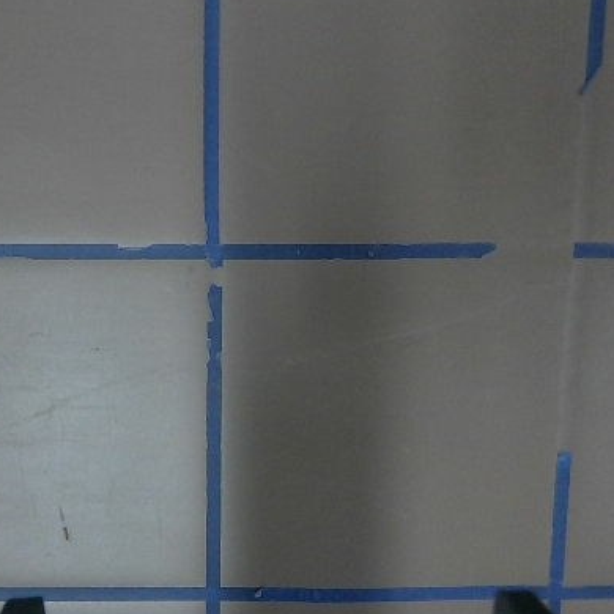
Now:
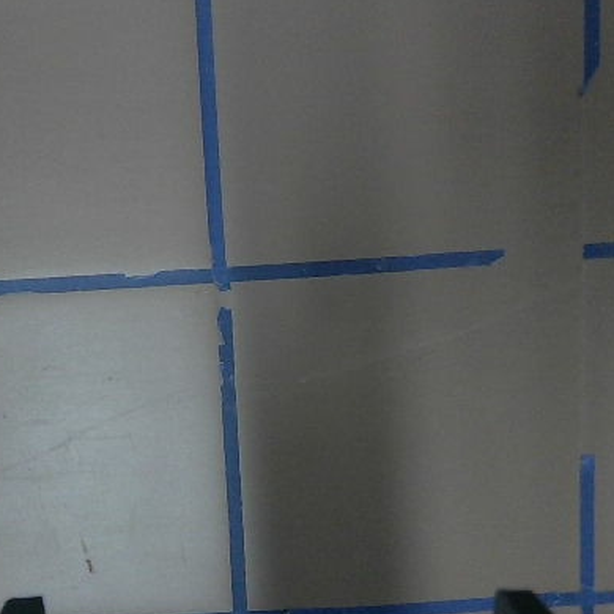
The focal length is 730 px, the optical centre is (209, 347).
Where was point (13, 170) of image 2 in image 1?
[12, 134]
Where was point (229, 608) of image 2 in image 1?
[202, 583]
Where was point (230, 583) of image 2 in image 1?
[205, 558]
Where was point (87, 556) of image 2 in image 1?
[64, 524]
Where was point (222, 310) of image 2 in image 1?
[213, 287]
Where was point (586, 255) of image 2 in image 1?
[576, 254]
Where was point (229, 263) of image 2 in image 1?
[222, 240]
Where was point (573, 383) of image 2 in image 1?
[555, 380]
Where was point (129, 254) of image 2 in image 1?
[124, 225]
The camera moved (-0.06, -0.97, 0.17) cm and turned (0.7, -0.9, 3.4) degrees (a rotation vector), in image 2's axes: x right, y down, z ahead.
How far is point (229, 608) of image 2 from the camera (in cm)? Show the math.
In image 1: (202, 583)
Lens distortion: small
With the camera's turn undone = (202, 583) rotated by (-0.7, 0.9, -3.4) degrees = (228, 593)
Shift in y = 593 - 608 = -15 px
Pixels from centre = 593 - 347 = 246 px
Depth = (focal length * move down - pixels from centre * move ahead) / shift = (730 * (-0.97) - 246 * 0.17) / (-15) = (-708.1 - 41.82) / (-15) = -749.92 / (-15) = 50.0 cm
